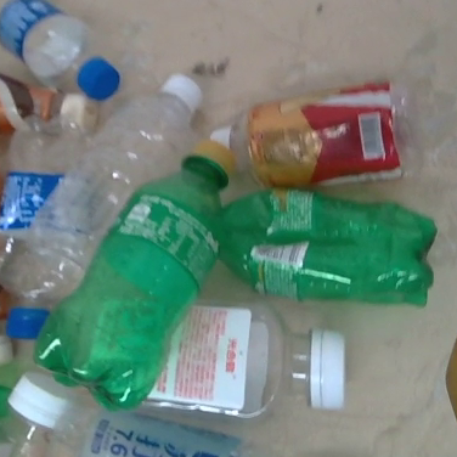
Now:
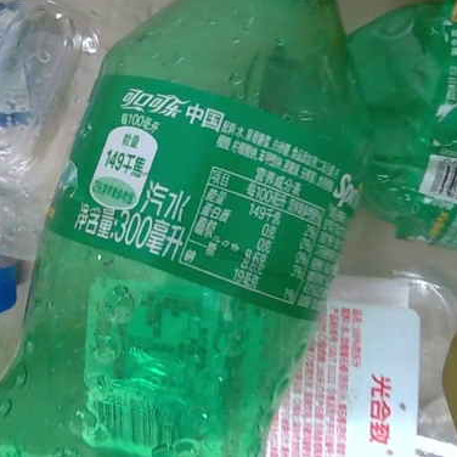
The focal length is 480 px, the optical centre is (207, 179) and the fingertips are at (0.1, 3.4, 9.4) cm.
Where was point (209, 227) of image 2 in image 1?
[162, 232]
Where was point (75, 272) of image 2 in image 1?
[114, 245]
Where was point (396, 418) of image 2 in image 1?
[238, 359]
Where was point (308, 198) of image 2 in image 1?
[194, 233]
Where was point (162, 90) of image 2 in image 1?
[154, 195]
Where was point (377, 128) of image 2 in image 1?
[236, 232]
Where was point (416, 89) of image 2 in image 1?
[260, 222]
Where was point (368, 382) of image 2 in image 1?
[227, 342]
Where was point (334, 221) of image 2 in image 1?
[204, 247]
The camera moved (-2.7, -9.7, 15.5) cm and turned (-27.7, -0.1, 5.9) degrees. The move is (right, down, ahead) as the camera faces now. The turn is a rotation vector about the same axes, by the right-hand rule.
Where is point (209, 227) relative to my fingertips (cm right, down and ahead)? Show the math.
Same point in image 1: (162, 232)
Lens distortion: small
Corrected for the turn = (162, 232) rotated by (27.7, 0.1, -5.9) degrees = (153, -4)
Shift in y = -4 − 227 = -231 px
Pixels from centre = -4 − 179 = -183 px
Depth = (focal length × move down − pixels from centre × move ahead) / shift = (480 × (-9.7) − (-183) × 15.5) / (-231) = (-4656 − (-2836.5)) / (-231) = -1819.5 / (-231) = 7.9 cm
Right of the camera = (x − centre x) × depth / focal length = (209 − 207) × 7.9 / 480 = 0.0 cm
Down from the camera = (y − centre y) × depth / focal length = (227 − 179) × 7.9 / 480 = 0.8 cm
From the fingertips = (right, down, depth) − fingertips = (0.0, 0.8, 7.9) − (0.1, 3.4, 9.4) = (-0.1, -2.6, -1.5) cm
Between the fingers? no
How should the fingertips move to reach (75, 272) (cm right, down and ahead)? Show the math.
Same point in image 1: (114, 245)
Lens distortion: small
Corrected for the turn = (114, 245) rotated by (27.7, 0.1, -5.9) degrees = (105, 16)
Shift in y = 16 − 272 = -256 px
Pixels from centre = 16 − 179 = -163 px
Depth = (focal length × move down − pixels from centre × move ahead) / shift = (480 × (-9.7) − (-163) × 15.5) / (-256) = (-4656 − (-2526.5)) / (-256) = -2129.5 / (-256) = 8.3 cm
Right of the camera = (x − centre x) × depth / focal length = (75 − 207) × 8.3 / 480 = -2.3 cm
Down from the camera = (y − centre y) × depth / focal length = (272 − 179) × 8.3 / 480 = 1.6 cm
From the fingertips = (right, down, depth) − fingertips = (-2.3, 1.6, 8.3) − (0.1, 3.4, 9.4) = (-2.4, -1.8, -1.1) cm
Between the fingers? no
